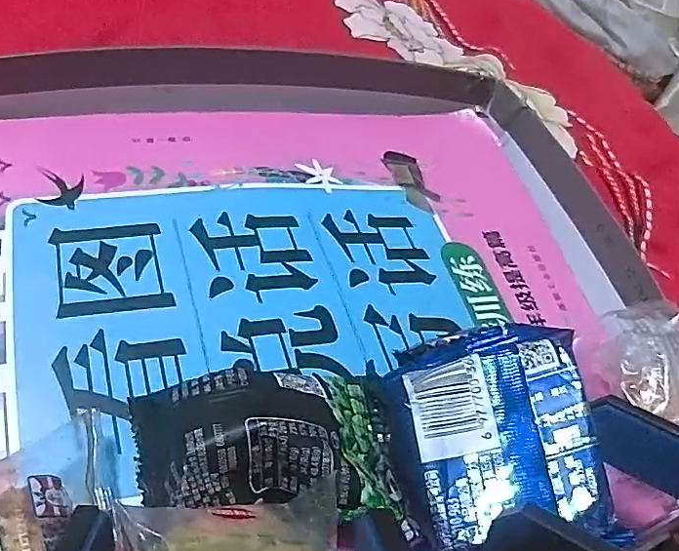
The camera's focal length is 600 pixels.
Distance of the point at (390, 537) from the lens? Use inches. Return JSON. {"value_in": 4.0}
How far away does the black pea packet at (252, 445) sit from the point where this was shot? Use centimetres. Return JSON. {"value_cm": 13.1}
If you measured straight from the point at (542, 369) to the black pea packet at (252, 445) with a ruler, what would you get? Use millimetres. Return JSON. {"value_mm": 78}
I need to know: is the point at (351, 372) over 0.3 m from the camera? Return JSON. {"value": false}
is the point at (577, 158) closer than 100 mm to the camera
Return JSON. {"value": false}
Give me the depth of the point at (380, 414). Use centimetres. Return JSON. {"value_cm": 15.5}
